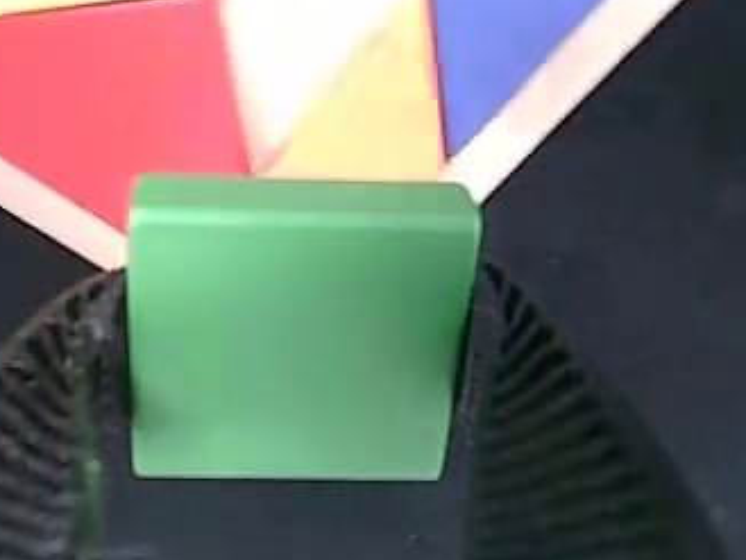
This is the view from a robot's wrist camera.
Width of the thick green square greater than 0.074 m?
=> No.
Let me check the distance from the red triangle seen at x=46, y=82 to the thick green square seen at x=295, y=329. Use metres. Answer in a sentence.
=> The Euclidean distance from the red triangle to the thick green square measures 0.086 m.
